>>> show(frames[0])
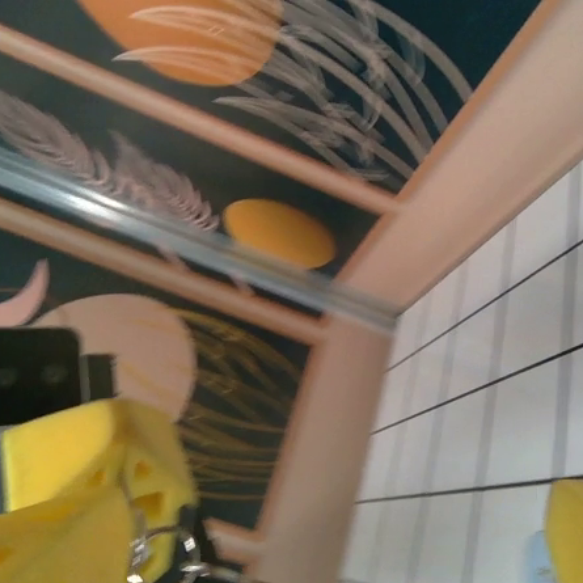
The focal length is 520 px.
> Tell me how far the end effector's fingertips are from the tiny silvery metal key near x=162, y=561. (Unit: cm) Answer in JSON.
{"estimate_cm": 9.3}
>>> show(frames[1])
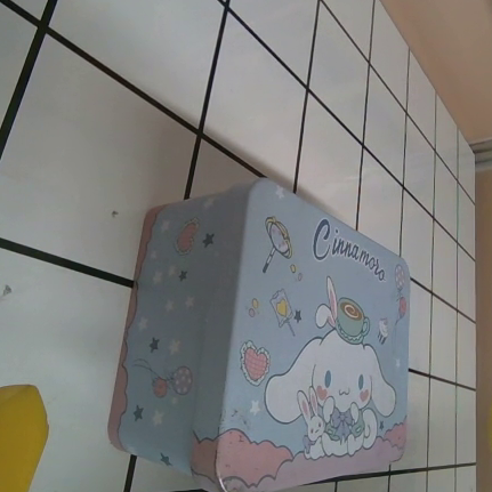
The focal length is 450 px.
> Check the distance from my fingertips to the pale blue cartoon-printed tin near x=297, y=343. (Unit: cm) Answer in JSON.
{"estimate_cm": 11.2}
